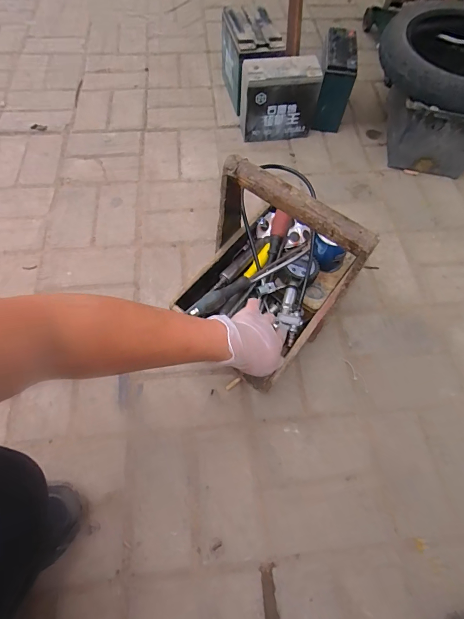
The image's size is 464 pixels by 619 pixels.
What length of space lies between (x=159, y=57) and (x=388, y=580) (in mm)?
1453

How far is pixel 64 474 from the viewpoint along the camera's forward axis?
1.778 ft

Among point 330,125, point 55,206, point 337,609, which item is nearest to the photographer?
point 337,609

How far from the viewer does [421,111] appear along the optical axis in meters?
0.761

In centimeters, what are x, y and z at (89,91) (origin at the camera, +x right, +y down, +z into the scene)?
(-41.2, -62.8, 99.8)

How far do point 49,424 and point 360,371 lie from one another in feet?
1.818

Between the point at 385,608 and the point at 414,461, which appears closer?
the point at 385,608

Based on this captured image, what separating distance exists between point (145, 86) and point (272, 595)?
124.0cm

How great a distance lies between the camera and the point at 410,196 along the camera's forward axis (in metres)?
0.850

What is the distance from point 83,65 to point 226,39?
510 millimetres

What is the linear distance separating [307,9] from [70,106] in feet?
3.186

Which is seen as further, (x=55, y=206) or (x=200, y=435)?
(x=55, y=206)

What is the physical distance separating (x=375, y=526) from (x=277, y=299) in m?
0.394

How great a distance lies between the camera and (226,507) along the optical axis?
0.533 metres

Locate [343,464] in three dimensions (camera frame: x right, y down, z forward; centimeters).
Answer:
(18.2, 25.3, 56.5)

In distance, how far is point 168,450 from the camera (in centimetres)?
56.3

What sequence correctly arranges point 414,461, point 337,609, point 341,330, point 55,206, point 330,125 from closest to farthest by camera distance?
1. point 337,609
2. point 414,461
3. point 341,330
4. point 55,206
5. point 330,125

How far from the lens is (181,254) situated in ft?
2.508

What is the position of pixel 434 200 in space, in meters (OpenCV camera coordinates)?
(0.495, -0.266, 0.845)

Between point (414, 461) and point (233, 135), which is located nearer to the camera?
point (414, 461)

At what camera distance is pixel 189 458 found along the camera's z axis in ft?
1.835

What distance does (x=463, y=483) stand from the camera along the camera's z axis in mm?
560

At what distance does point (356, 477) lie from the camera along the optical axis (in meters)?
0.557
